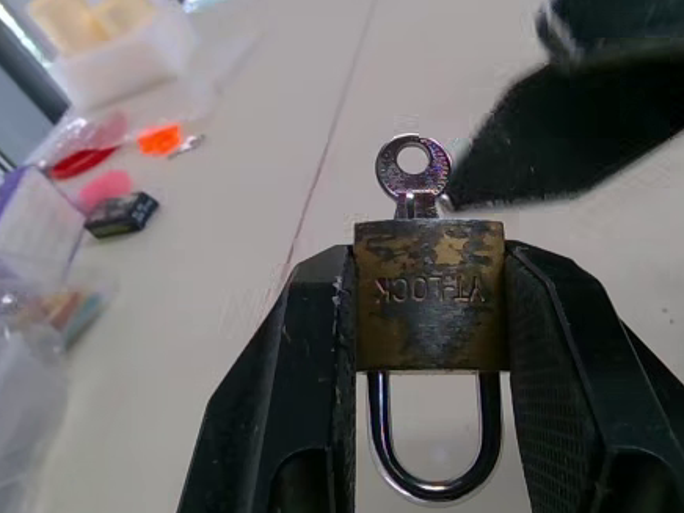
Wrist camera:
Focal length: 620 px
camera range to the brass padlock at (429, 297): 93mm
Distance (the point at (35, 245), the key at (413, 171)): 312mm
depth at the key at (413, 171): 104mm
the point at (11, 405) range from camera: 275mm
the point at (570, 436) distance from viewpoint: 65mm
